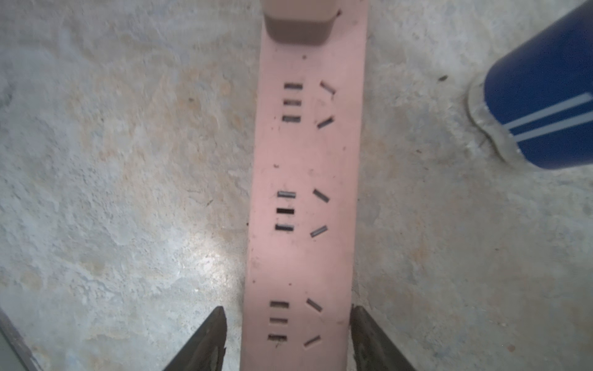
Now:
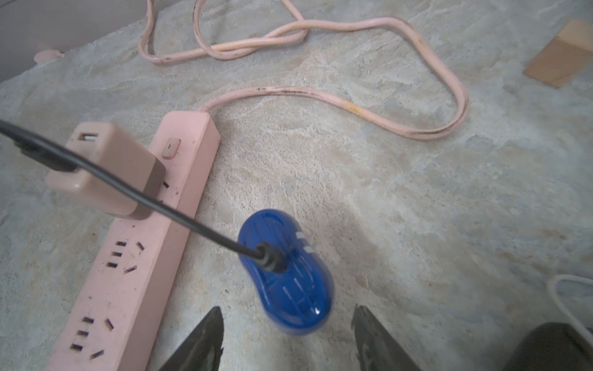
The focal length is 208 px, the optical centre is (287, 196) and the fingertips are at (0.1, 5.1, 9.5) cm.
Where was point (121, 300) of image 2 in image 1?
[328, 165]
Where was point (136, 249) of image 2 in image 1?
[325, 92]
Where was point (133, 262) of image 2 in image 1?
[327, 112]
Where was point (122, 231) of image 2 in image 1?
[287, 66]
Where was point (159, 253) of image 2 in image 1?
[361, 95]
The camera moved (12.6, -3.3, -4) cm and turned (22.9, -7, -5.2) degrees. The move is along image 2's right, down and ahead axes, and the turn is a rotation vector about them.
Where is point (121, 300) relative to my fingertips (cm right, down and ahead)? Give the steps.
Match in image 1: (328, 165)
Lens distortion: small
With the camera's turn undone = (328, 165) rotated by (-22.9, 7, 5.2) degrees = (356, 255)
Parallax in x = 356 - 121 = 235 px
Pixels from centre = 356 - 287 = 69 px
Depth = (focal length × move right - pixels from centre × move ahead) / parallax = (208 × 12.6 - 69 × (-4)) / 235 = (2620.8 - (-276)) / 235 = 2896.8 / 235 = 12.3 cm
Right of the camera ≈ -9.8 cm
Down from the camera ≈ 5.7 cm
From the fingertips = (right, down, depth) - fingertips = (-9.8, 5.7, 12.3) - (0.1, 5.1, 9.5) = (-9.9, 0.6, 2.8) cm
Between the fingers? no
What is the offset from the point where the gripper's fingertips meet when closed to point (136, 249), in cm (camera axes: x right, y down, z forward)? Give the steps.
Match in image 1: (325, 92)
Lens distortion: small
With the camera's turn undone = (325, 92) rotated by (-22.9, 7, 5.2) degrees = (352, 186)
Parallax in x = 352 - 136 = 216 px
Pixels from centre = 352 - 287 = 65 px
Depth = (focal length × move right - pixels from centre × move ahead) / parallax = (208 × 12.6 - 65 × (-4)) / 216 = (2620.8 - (-260)) / 216 = 2880.8 / 216 = 13.3 cm
Right of the camera ≈ -9.6 cm
Down from the camera ≈ 3.1 cm
From the fingertips = (right, down, depth) - fingertips = (-9.6, 3.1, 13.3) - (0.1, 5.1, 9.5) = (-9.7, -2.0, 3.8) cm
Between the fingers? no
